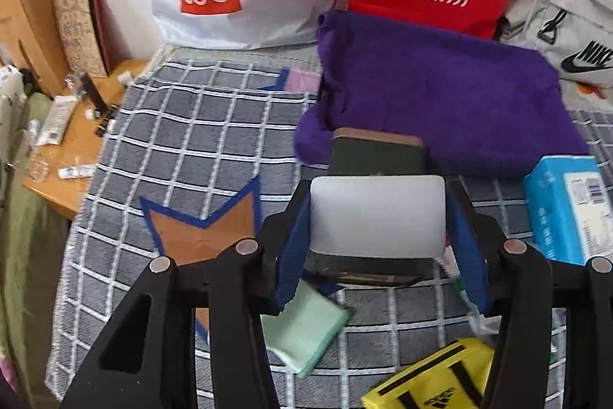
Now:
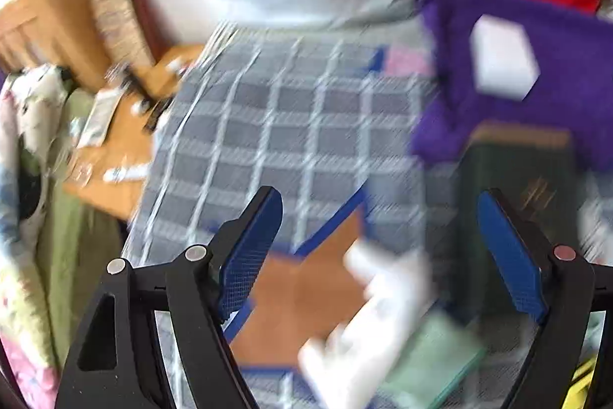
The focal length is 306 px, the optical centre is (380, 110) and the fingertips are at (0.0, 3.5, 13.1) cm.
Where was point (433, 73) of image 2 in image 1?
[319, 86]
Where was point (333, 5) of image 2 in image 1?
[248, 33]
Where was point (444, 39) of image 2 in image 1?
[336, 60]
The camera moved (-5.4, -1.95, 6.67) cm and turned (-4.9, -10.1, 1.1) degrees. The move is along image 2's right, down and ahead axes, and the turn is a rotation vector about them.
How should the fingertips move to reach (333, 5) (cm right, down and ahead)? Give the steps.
In image 1: (248, 33)
Lens distortion: too large to triangulate
Depth ≈ 28.3 cm
Right of the camera ≈ -4.6 cm
Down from the camera ≈ -10.2 cm
From the fingertips = (right, down, depth) - fingertips = (-4.6, -10.2, 28.3) - (0.0, 3.5, 13.1) = (-4.6, -13.7, 15.2) cm
If I closed now, would that point be between the fingertips? no
